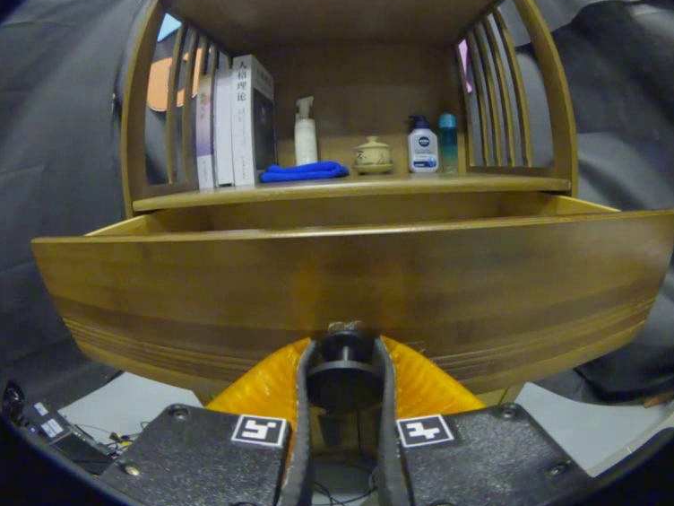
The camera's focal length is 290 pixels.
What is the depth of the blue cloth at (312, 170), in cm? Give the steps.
Real span ≈ 14.5 cm
Opposite edges: (262, 173), (347, 168)
Apparent span = √((347 - 262)² + (173 - 168)²) = 85 px
Depth = focal length · real span / apparent span = 290 · 14.5 / 85 = 49.5 cm
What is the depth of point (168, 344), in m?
0.14
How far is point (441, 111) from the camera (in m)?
0.57
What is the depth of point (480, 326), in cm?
13.8
